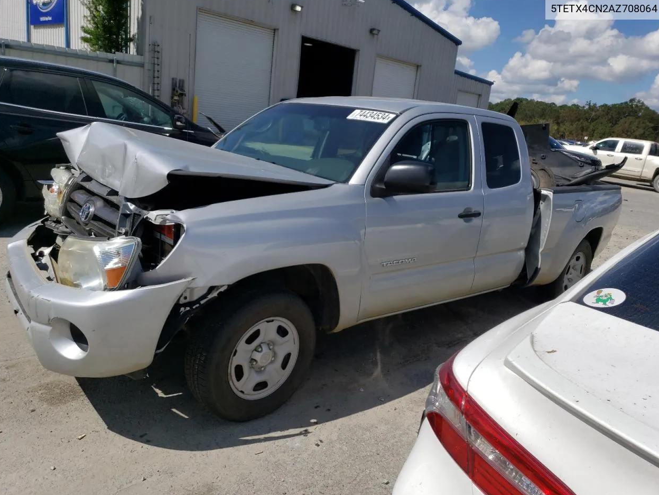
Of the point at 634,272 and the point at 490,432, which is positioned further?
the point at 634,272

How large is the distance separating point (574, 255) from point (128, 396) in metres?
4.26

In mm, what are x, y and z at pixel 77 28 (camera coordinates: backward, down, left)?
(-14123, -5886, 6777)

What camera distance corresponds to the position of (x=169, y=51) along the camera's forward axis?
11.9 metres

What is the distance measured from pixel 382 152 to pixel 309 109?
987mm

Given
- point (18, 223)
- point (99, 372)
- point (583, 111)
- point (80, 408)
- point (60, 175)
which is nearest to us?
point (99, 372)

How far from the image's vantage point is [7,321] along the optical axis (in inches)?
152

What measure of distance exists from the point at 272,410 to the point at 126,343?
1.00 meters

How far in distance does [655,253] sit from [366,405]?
186 centimetres

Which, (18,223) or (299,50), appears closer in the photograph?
(18,223)

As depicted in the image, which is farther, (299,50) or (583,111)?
(583,111)

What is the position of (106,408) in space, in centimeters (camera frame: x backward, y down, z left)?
(-300, 92, 128)

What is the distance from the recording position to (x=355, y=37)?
16313mm

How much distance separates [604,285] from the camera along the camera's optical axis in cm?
201

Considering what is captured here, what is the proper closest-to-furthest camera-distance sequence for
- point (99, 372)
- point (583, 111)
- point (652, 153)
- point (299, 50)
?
point (99, 372) → point (299, 50) → point (652, 153) → point (583, 111)

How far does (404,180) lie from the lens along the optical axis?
3.13 meters

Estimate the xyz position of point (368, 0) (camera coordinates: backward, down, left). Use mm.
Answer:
(-16279, -7666, -1200)

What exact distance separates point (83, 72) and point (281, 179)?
4768 millimetres

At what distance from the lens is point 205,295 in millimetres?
2609

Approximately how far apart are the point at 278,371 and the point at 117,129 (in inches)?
70.0

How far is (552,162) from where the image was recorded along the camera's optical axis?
648cm

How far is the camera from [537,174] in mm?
5626

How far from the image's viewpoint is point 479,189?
390 centimetres
